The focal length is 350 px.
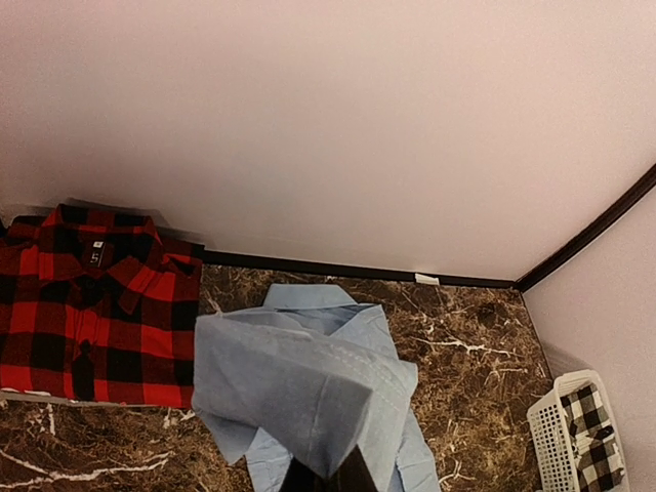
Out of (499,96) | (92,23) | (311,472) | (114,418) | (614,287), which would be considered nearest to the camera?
(311,472)

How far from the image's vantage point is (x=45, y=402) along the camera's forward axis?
299mm

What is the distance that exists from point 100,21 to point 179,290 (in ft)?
1.021

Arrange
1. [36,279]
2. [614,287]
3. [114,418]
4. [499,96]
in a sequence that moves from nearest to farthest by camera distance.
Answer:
[36,279] → [114,418] → [499,96] → [614,287]

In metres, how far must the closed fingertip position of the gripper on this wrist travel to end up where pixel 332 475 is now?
0.026

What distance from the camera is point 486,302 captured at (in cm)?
73.6

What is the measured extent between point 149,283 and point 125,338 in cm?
7.7

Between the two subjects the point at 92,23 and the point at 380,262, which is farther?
the point at 380,262

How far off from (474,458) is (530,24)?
0.645m

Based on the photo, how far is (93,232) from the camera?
38.0 centimetres

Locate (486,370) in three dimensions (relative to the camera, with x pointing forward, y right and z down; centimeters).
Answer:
(61.4, 33.2, 24.4)

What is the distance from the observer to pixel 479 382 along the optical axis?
0.590 m

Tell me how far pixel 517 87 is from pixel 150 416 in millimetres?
612

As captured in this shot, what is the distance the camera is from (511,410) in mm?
579

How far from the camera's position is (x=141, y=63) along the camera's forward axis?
28.4cm

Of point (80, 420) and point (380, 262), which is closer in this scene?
point (80, 420)

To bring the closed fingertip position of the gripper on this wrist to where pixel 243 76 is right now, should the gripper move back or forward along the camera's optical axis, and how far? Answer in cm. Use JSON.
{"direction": "forward", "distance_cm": 23.0}

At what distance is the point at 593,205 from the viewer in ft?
2.054

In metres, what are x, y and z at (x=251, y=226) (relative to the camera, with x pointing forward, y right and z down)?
(0.515, -0.100, -0.031)

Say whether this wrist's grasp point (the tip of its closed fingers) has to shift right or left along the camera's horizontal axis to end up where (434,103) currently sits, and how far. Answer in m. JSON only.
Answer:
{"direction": "right", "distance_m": 0.134}

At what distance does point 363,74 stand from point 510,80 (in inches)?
7.62

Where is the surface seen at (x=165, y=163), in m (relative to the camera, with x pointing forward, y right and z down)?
(0.394, -0.187, -0.102)

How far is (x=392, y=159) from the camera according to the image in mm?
449

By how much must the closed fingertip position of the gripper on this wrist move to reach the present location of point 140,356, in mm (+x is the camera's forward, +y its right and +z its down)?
(232, -189, 60)

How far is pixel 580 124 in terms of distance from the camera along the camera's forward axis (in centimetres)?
42.6

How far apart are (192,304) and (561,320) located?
34.67 inches

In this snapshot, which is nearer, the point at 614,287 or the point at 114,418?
the point at 114,418
